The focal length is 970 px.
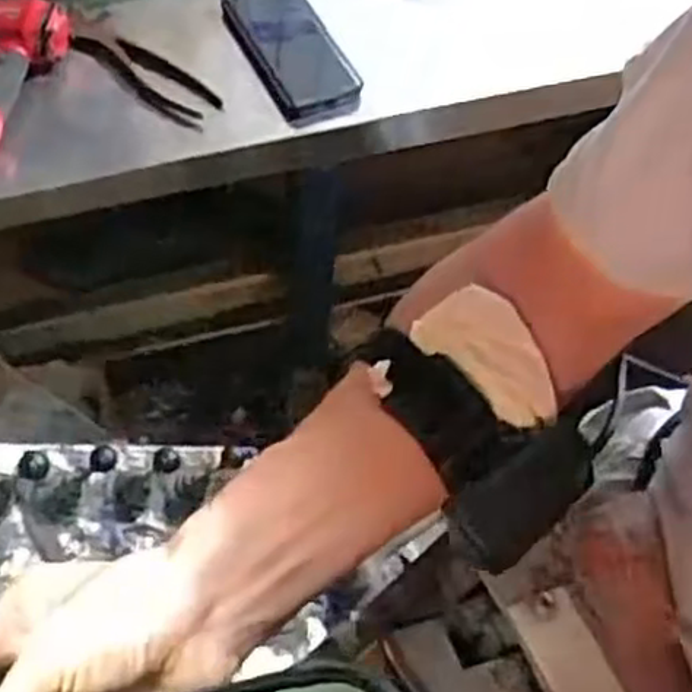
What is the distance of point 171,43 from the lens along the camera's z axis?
36.05 inches

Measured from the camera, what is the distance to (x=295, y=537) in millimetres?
428

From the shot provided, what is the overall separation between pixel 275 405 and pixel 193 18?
840 mm

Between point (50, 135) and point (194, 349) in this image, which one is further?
point (194, 349)

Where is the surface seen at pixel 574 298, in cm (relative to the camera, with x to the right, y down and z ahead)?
(10.8, -2.3, 47.1)

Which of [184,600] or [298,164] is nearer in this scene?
[184,600]

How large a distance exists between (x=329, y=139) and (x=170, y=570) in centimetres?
57.5

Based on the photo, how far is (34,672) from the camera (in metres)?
0.391

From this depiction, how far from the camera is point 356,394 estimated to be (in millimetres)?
449

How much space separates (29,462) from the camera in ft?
2.247

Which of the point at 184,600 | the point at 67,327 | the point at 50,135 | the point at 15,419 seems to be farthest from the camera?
the point at 67,327

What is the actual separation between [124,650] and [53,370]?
0.934 metres

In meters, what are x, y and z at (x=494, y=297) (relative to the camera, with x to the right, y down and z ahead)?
(0.069, -0.023, 0.459)

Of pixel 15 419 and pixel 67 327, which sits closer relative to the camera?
pixel 15 419

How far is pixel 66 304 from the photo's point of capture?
4.671 ft

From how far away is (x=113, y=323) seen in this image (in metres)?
1.469

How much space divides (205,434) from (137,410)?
126mm

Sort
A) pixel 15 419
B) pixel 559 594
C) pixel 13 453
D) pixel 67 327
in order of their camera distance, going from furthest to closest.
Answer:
1. pixel 67 327
2. pixel 15 419
3. pixel 13 453
4. pixel 559 594

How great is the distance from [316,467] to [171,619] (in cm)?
9.1

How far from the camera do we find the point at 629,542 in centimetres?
50.7

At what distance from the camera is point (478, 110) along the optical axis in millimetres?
907

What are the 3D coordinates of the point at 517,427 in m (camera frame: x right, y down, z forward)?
(0.078, 0.037, 0.452)
